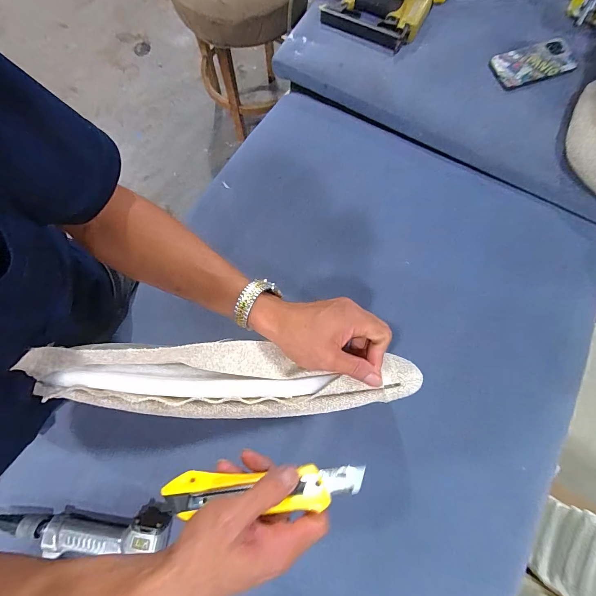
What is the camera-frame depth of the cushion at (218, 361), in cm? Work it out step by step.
Edges: (25, 374), (421, 374)
Actual size across the line of sight ≈ 40.3 cm
Size in the image = 421 - 25 = 396 px
Focal length ≈ 310 px
Distance = focal length · actual size / size in the image = 310 · 40.3 / 396 = 31.5 cm
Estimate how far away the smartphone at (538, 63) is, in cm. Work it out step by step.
Edges: (493, 75), (572, 52)
Actual size across the line of sight ≈ 15.8 cm
Size in the image = √((572 - 493)² + (75 - 52)²) = 82 px
Distance = focal length · actual size / size in the image = 310 · 15.8 / 82 = 59.7 cm
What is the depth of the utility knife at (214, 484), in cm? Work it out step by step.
Edges: (161, 495), (362, 483)
Actual size across the line of sight ≈ 17.1 cm
Size in the image = √((362 - 161)² + (495 - 483)²) = 201 px
Distance = focal length · actual size / size in the image = 310 · 17.1 / 201 = 26.4 cm
